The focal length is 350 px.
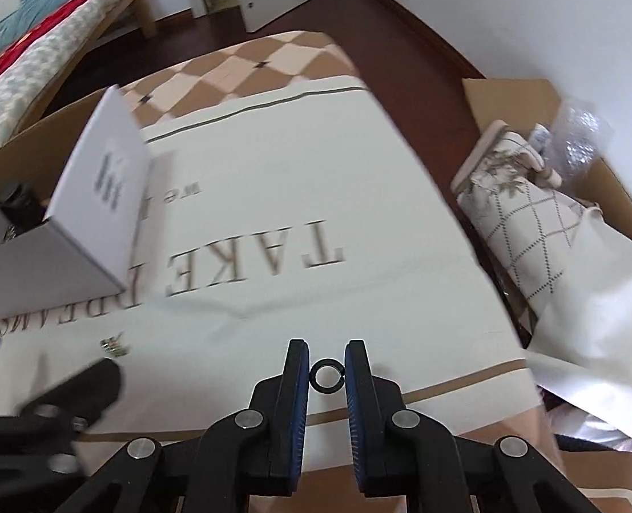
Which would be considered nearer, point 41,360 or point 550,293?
point 41,360

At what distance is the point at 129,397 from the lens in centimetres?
15.1

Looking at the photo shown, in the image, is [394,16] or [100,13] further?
[394,16]

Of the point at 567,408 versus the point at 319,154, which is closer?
the point at 319,154

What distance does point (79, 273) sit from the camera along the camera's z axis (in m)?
0.16

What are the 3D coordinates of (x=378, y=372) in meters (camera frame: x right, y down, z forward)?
(0.027, 0.051, 0.146)

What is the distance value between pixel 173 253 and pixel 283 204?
7.0 cm

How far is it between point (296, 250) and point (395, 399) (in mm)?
112

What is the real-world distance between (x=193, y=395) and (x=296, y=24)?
1.63 metres

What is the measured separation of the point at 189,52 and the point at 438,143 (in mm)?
1220

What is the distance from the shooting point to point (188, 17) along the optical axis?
1.64 m

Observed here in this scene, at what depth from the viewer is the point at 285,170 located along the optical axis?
215 millimetres

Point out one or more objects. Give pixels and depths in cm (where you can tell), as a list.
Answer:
- checkered table (272, 56): 30.4 cm
- cream cloth (317, 215): 19.4 cm
- small black ring (327, 375)

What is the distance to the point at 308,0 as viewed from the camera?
152.1 centimetres

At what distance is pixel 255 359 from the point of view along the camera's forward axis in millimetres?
156

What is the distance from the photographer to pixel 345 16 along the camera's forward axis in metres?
1.34

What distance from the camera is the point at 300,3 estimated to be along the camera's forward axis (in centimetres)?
148.0

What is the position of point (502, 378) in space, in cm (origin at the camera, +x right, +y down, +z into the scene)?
(8.3, 5.4, 13.5)
